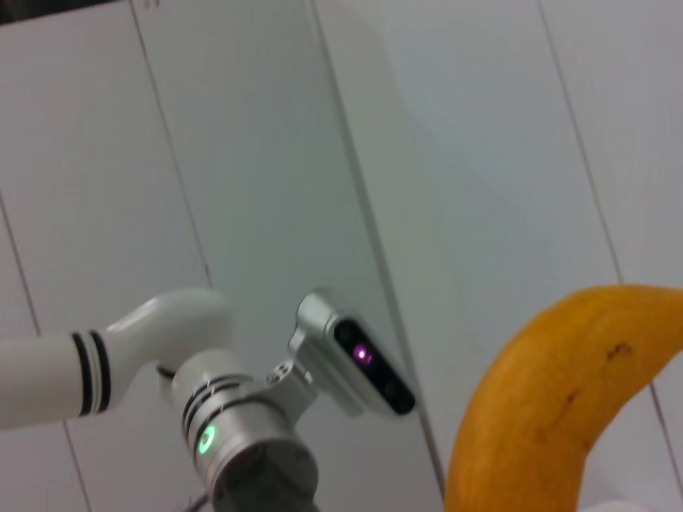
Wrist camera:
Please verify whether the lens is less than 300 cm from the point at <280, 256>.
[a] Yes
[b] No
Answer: [a] Yes
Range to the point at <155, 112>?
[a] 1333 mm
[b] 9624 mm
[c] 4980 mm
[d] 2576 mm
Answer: [a] 1333 mm
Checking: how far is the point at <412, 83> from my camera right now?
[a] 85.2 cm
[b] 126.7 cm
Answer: [a] 85.2 cm
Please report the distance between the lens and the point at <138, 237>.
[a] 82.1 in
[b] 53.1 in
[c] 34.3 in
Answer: [b] 53.1 in
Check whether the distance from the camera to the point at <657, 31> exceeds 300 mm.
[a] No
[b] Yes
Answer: [b] Yes
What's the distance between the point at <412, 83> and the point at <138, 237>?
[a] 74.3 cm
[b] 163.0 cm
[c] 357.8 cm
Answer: [a] 74.3 cm
